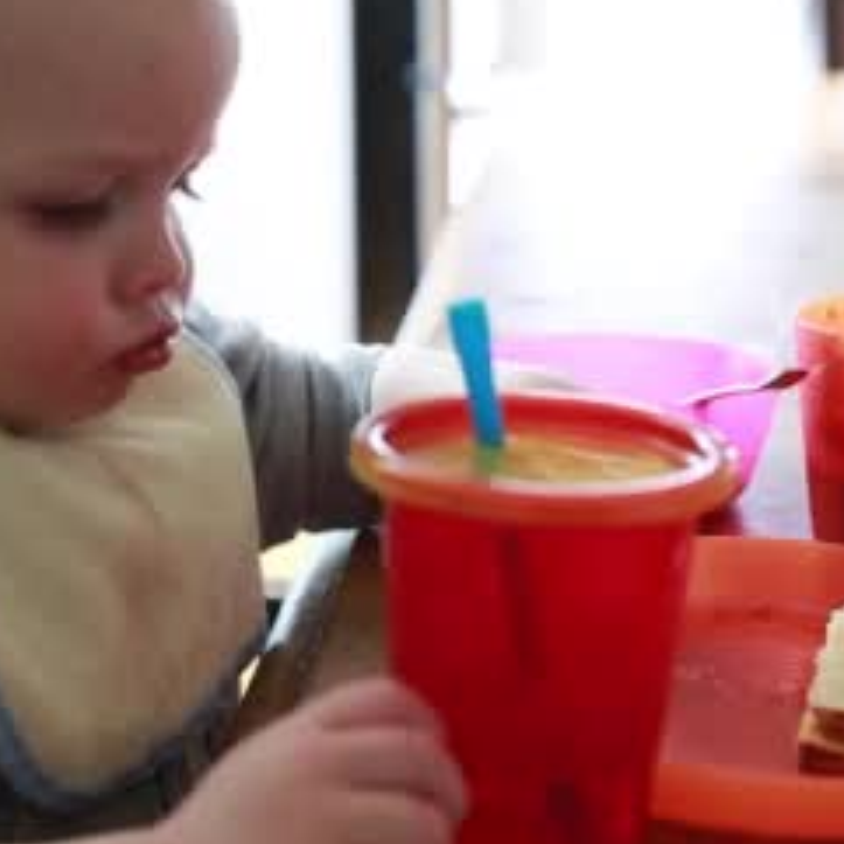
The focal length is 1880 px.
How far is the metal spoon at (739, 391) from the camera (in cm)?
83.6
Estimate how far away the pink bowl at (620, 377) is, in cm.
100.8
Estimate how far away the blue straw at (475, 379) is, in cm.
55.1
